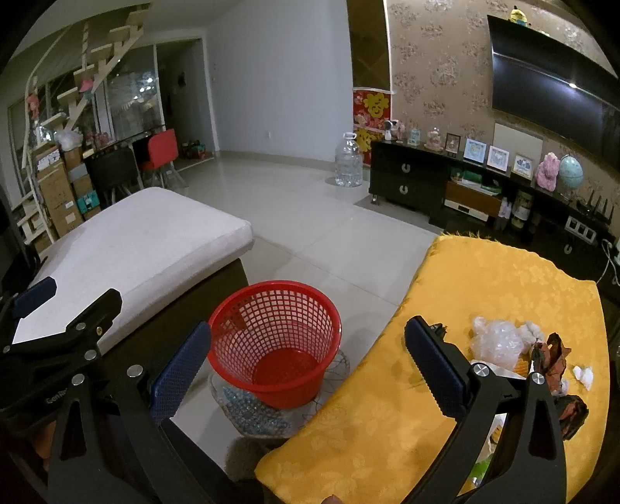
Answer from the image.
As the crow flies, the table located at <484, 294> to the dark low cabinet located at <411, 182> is 110cm.
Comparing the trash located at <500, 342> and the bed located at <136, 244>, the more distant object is the bed.
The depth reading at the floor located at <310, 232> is 134cm.
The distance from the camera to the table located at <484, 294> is 37cm.
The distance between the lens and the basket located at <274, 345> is 50cm.
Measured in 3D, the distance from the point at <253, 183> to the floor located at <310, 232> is 108cm.
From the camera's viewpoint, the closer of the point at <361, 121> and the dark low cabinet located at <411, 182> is the dark low cabinet located at <411, 182>.
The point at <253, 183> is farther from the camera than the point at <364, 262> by 102cm.
